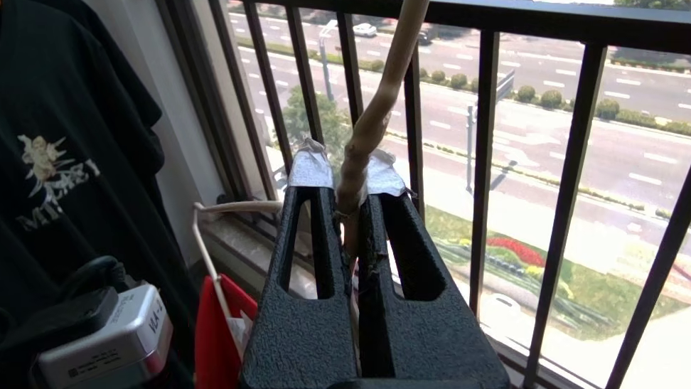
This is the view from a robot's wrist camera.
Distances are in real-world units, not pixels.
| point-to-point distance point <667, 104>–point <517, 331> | 0.590 m. |
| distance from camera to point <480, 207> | 0.846 m. |
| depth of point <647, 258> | 0.704 m. |
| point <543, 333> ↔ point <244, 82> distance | 0.904 m. |
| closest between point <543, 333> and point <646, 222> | Point <646, 222>. |
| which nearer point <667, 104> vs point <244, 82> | Point <667, 104>. |
